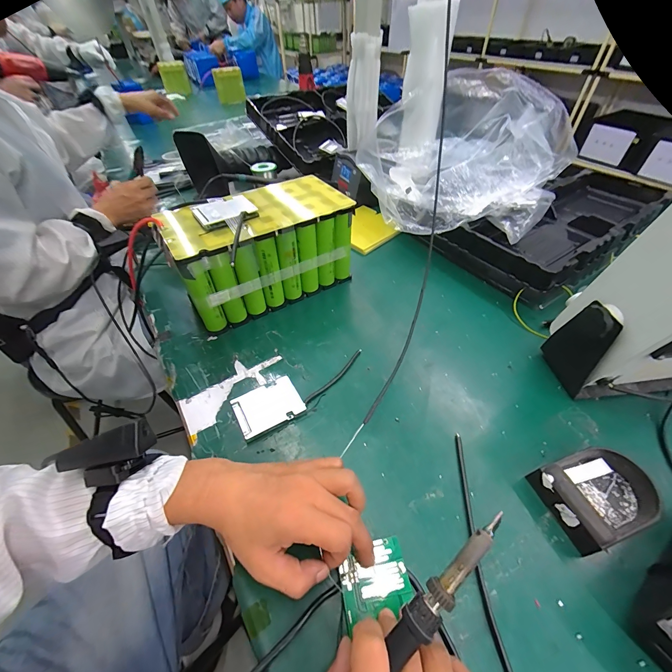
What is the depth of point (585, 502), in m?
0.292
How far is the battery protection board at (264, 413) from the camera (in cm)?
39.4
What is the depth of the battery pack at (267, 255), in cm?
51.1
